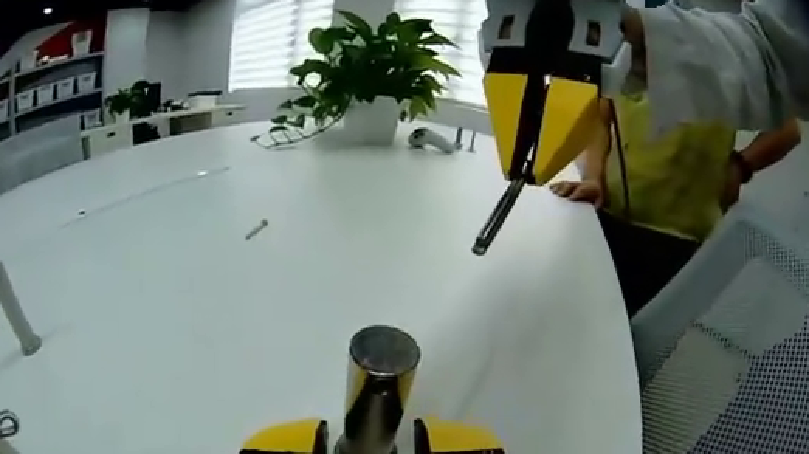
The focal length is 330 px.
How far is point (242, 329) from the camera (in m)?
0.178
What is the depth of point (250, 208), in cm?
34.0
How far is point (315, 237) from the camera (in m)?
0.289
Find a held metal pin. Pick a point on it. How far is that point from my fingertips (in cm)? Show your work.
Where the fingertips would meet: pixel (376, 429), depth ~ 11.6 cm
Held metal pin: pixel (377, 380), depth ~ 8.5 cm
Forward = object depth - fingertip depth = 8.5 - 11.6 = -3.1 cm
Right of the fingertips ~ -0.1 cm
Down from the fingertips ~ -3.1 cm
Distance = sqrt(forward**2 + right**2 + down**2) = sqrt((-3.1)**2 + (-0.1)**2 + (-3.1)**2) = 4.4 cm
